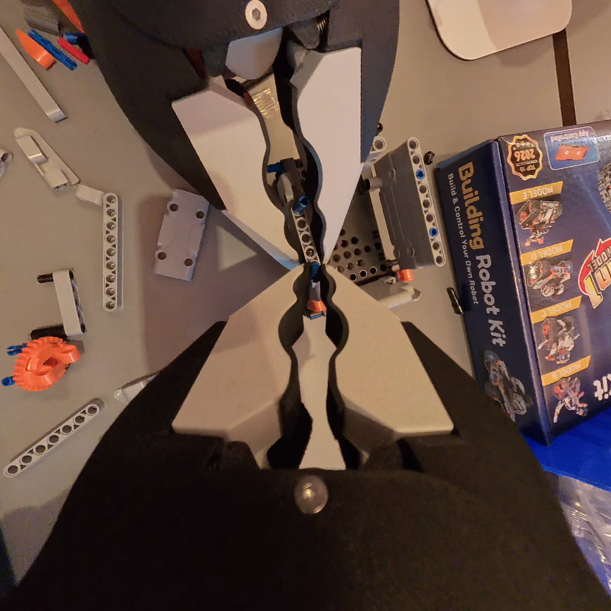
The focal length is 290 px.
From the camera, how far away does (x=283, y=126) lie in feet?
0.681

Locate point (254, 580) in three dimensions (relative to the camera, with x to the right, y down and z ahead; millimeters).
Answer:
(-7, 38, 42)

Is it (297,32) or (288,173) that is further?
(288,173)

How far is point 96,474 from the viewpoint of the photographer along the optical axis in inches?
2.30

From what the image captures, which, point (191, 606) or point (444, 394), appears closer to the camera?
point (191, 606)

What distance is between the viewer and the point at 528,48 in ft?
0.849

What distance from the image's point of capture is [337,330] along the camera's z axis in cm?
10.2

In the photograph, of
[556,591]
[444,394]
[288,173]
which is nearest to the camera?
[556,591]

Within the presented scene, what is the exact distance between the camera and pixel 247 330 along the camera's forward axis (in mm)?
91

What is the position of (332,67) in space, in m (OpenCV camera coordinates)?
(0.010, -0.081, 0.094)

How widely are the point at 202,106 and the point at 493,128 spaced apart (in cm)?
28.0

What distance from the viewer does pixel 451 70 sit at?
23.9 centimetres

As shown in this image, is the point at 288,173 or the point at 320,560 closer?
the point at 320,560

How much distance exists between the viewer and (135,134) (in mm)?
184

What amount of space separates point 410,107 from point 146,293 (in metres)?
0.251

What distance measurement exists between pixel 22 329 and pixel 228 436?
0.187 meters

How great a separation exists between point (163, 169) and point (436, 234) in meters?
0.177

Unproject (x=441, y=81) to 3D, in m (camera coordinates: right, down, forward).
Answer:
(0.117, -0.193, 0.237)

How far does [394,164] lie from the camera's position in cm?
16.4

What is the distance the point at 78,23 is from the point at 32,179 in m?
0.096

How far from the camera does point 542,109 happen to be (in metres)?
0.267

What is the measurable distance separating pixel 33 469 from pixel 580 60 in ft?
1.870

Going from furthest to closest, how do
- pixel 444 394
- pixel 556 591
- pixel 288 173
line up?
pixel 288 173, pixel 444 394, pixel 556 591
